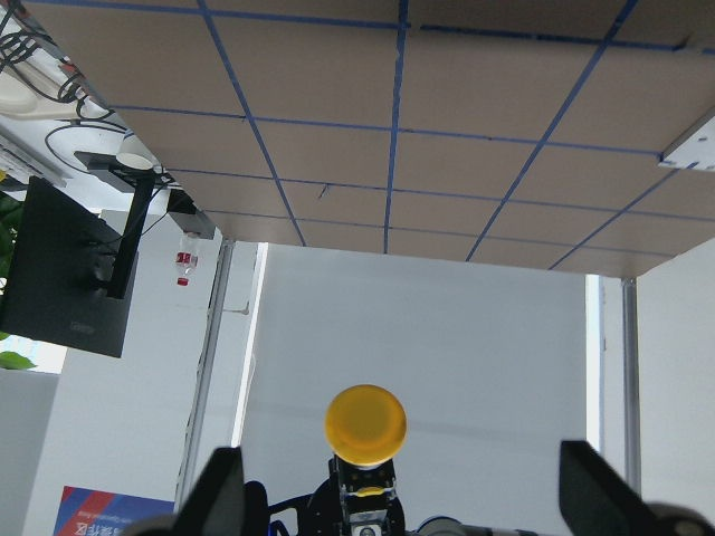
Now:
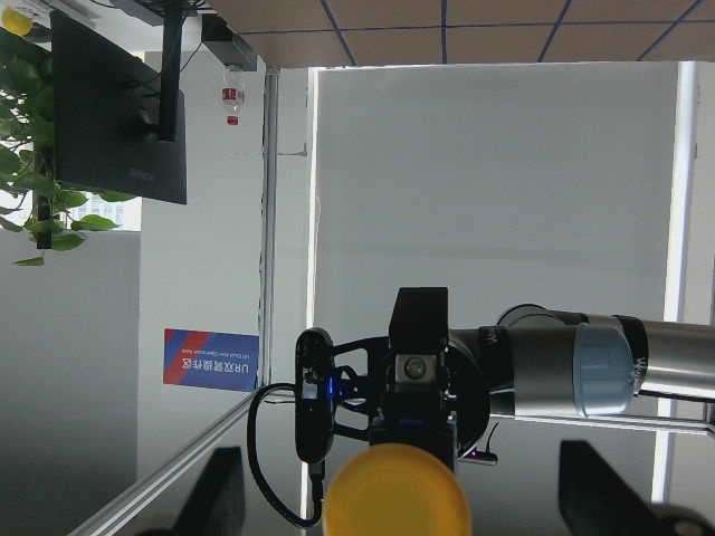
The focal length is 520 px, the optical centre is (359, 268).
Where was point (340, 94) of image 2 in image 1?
[287, 262]
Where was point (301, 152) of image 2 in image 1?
[242, 310]
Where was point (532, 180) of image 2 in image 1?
[461, 357]
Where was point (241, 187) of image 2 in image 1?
[178, 338]
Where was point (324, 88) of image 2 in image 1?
[272, 256]
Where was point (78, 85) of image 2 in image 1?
[41, 242]
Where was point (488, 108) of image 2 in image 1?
[423, 288]
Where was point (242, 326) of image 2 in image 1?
[156, 490]
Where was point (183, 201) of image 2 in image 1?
[118, 355]
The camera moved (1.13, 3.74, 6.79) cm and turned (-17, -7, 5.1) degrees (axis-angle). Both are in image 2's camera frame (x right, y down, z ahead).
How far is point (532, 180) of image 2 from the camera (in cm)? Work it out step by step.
In image 1: (461, 357)
Lens distortion: small
Without the rotation = (461, 357) rotated by (17, 7, -5.1) degrees = (530, 189)
Shift in y = 189 - 180 = 9 px, too small to triangulate
Estimated depth ≈ 247.4 cm
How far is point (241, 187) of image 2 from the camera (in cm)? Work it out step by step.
In image 1: (178, 338)
Lens distortion: small
Without the rotation = (178, 338) rotated by (17, 7, -5.1) degrees = (247, 195)
Shift in y = 195 - 187 = 8 px, too small to triangulate
Estimated depth ≈ 252.8 cm
